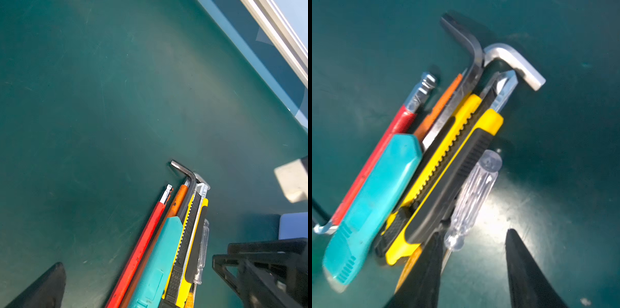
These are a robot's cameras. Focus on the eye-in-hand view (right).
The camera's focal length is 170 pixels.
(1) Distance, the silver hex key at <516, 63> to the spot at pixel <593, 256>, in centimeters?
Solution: roughly 12.7 cm
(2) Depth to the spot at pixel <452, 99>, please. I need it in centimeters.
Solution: Depth: 10.8 cm.
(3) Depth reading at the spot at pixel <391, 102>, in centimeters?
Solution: 13.2 cm, roughly.
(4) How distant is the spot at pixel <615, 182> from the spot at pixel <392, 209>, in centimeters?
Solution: ~14.5 cm
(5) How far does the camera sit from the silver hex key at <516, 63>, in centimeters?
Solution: Roughly 10.1 cm from the viewpoint.
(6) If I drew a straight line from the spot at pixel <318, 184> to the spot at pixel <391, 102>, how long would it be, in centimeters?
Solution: 11.4 cm or so.
